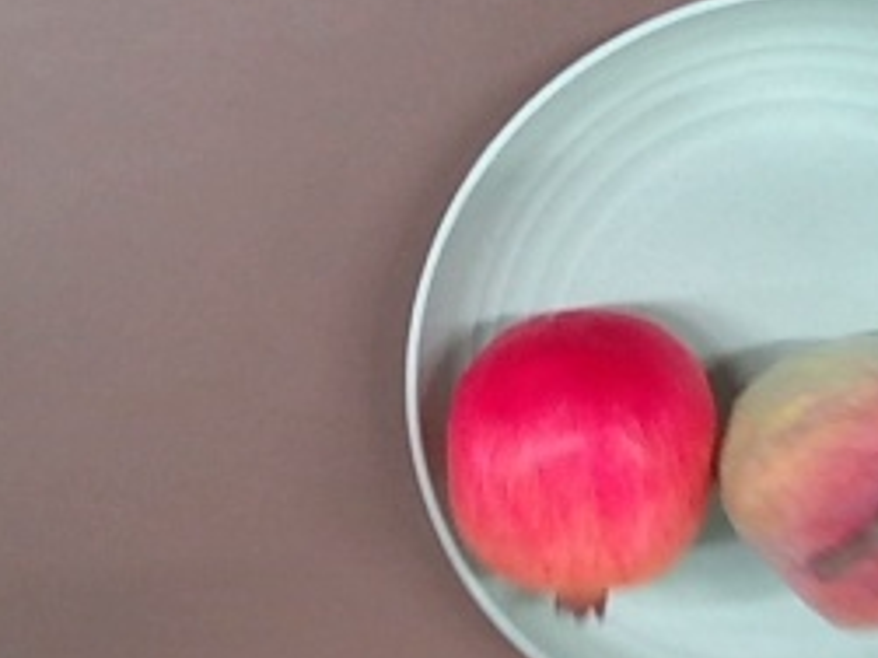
Hey, quick one: is the fruit near [582, 421] or the green plate near [771, 169] the smaller object in real life?
Answer: fruit
If the robot picked up the fruit near [582, 421], which horizontal direction would it need to carry it to reach the green plate near [771, 169]?
Answer: right
In this photo, would you say the green plate near [771, 169] is down or up from the fruit near [582, 421]?
Answer: up
